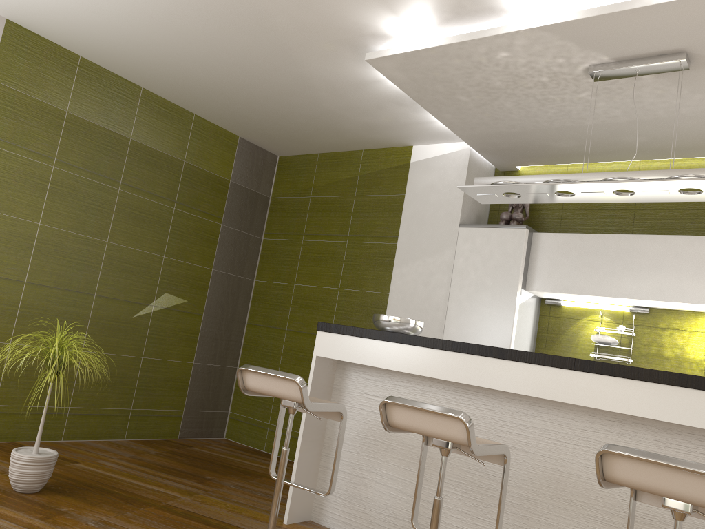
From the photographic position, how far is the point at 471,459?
3044mm

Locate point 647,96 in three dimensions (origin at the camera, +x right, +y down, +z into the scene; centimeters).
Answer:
(165, -94, 342)

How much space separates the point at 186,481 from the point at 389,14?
3072 mm

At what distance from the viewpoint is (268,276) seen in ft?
19.0

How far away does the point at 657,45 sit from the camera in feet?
9.53

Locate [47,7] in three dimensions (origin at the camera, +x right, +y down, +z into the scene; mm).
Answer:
(-1886, -1584, 3771)

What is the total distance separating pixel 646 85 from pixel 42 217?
3926mm

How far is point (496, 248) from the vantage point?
4459 mm

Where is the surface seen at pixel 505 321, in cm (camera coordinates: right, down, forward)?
(108, 40, 430)

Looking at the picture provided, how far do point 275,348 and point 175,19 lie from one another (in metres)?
2.94

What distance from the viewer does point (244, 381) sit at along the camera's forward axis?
295 cm

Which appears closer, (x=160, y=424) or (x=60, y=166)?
(x=60, y=166)

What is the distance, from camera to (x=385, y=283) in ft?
16.3

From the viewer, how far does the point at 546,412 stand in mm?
2874

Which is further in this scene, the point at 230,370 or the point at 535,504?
the point at 230,370

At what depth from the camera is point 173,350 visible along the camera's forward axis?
5183 mm

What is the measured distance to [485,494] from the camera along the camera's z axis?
2.97m

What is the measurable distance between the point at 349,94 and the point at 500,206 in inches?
63.3

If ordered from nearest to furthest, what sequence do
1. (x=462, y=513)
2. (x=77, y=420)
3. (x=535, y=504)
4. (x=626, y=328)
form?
(x=535, y=504) < (x=462, y=513) < (x=626, y=328) < (x=77, y=420)

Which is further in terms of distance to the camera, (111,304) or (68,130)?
(111,304)

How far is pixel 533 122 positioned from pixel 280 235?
267cm

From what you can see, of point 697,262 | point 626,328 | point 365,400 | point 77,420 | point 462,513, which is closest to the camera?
point 462,513

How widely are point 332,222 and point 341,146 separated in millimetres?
676
